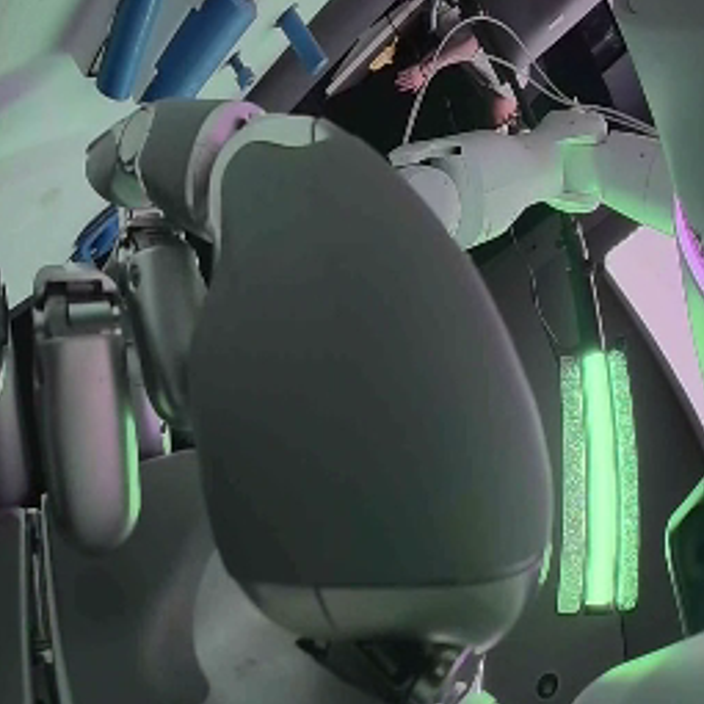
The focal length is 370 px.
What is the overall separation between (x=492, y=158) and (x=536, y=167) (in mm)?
88

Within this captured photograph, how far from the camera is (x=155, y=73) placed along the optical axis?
12.0 centimetres

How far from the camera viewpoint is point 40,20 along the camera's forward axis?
0.209ft

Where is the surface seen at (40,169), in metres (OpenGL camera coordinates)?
(-0.151, 0.066, -0.127)

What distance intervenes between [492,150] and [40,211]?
46.7 centimetres

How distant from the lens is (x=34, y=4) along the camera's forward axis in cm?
5.7

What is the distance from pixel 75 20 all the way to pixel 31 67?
0.021 m

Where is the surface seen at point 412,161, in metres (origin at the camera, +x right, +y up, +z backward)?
(0.071, 0.156, -0.379)

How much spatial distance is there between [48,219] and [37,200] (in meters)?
0.038

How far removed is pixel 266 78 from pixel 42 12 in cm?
32.7

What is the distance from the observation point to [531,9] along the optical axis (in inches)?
43.19

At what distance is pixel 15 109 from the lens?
83 millimetres

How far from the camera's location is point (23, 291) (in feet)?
0.742

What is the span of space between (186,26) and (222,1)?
1.7 centimetres

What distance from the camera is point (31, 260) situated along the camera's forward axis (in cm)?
20.1

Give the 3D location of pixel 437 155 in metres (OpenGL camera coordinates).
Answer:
(0.103, 0.167, -0.395)

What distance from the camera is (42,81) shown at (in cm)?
8.5

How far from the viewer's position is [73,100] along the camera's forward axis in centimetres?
11.0
